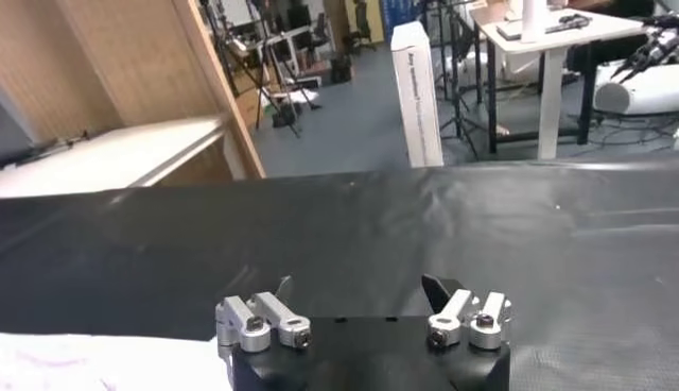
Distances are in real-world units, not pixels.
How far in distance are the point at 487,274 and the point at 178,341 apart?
315 mm

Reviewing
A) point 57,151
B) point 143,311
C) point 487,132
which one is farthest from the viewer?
point 487,132

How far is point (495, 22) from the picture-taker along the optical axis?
1.706 meters

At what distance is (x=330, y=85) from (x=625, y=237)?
16.374 feet

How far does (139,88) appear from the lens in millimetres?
1578

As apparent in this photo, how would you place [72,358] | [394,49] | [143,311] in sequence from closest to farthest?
[72,358], [143,311], [394,49]

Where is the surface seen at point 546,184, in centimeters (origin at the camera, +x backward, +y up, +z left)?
(-44.3, 2.2, -26.3)

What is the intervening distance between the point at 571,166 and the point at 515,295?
0.250 metres

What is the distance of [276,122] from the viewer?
3901mm

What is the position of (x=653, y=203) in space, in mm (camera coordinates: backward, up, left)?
(-372, -2, -336)

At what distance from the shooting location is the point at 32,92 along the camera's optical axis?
182.9cm

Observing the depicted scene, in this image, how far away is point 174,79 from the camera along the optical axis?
5.062ft

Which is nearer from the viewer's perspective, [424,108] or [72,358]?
[72,358]

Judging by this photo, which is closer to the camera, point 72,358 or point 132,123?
point 72,358

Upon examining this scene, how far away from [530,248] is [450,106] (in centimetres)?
304.1

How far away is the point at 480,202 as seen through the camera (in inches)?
17.63

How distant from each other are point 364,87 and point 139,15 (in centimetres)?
329.5

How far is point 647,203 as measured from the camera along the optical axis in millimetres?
374

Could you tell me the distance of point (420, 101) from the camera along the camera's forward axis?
1116 mm

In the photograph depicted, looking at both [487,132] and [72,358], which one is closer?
[72,358]

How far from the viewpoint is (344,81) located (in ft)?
16.499

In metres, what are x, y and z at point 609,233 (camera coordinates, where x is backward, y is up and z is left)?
(-0.351, -0.032, -0.272)

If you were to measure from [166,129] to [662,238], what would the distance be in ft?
4.652
